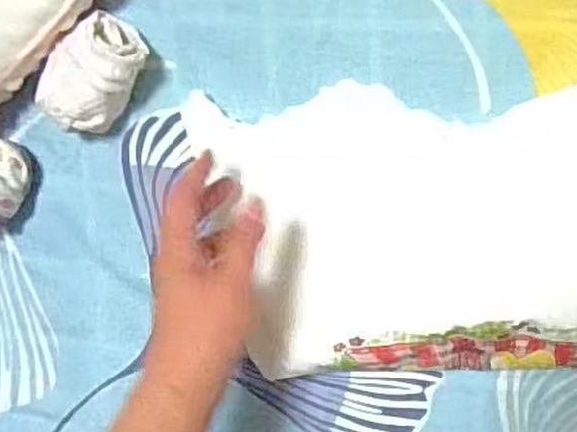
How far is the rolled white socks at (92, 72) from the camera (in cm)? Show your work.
Edge pixels: (117, 17), (65, 128)
Real size ≈ 8.0 cm
Apparent size = sqrt((117 - 65)^2 + (128 - 17)^2) = 123 px
Focal length ≈ 750 px
Distance = focal length * real size / apparent size = 750 * 8.0 / 123 = 48.8 cm
